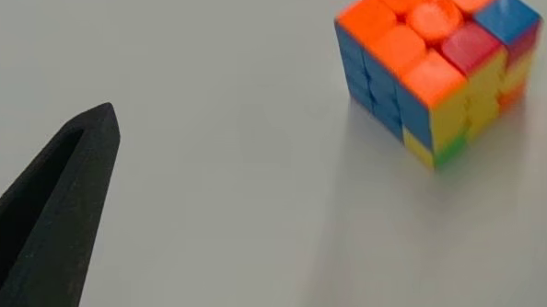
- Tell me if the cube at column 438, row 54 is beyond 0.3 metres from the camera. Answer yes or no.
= No
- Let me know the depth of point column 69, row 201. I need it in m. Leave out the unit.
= 0.094
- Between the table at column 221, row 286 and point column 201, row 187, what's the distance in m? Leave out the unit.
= 0.048
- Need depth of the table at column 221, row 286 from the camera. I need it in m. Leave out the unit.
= 0.257
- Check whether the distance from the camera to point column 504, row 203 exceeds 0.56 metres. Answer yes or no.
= No
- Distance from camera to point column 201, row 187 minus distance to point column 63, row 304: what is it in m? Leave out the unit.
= 0.190
